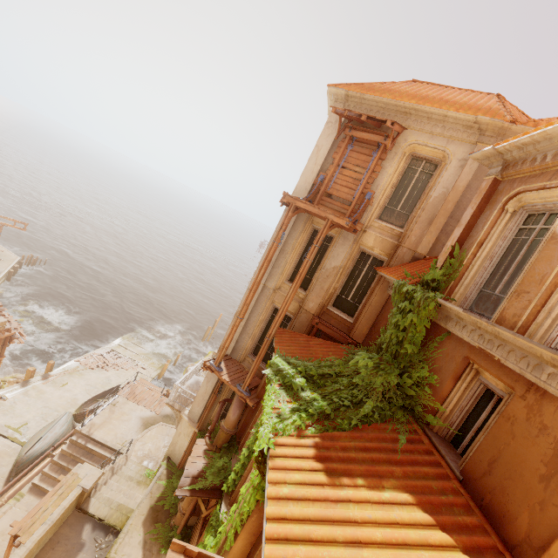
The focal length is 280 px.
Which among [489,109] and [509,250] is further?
[489,109]

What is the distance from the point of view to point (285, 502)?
166 inches

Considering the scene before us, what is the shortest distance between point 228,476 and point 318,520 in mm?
6692

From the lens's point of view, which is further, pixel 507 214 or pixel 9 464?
pixel 9 464

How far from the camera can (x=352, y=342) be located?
1032 centimetres

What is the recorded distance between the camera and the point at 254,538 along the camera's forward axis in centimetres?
550

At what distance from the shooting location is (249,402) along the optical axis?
10500 mm

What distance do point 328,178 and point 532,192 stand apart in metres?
6.50

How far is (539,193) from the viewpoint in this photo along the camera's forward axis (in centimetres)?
583

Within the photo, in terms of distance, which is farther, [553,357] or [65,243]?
[65,243]

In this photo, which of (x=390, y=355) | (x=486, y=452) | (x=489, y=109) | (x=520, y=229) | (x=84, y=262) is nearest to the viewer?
(x=486, y=452)

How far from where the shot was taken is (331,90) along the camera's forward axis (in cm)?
1095

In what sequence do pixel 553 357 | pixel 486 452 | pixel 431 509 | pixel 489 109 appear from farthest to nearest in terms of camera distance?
pixel 489 109 > pixel 486 452 > pixel 431 509 > pixel 553 357

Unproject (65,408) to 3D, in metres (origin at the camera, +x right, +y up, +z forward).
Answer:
(-16.07, -9.76, 21.03)

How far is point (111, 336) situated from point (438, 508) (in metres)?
40.0

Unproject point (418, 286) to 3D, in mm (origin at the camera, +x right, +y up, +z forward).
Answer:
(3625, -192, 7227)

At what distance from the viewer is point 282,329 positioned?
11.3 m

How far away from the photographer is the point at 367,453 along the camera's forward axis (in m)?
5.17

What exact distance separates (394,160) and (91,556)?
17592 millimetres

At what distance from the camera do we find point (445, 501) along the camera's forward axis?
4305 mm

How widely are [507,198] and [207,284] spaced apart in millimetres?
72318

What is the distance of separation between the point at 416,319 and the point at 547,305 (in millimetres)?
2523

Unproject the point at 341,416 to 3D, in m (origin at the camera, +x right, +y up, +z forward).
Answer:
(1.35, -2.98, 6.06)
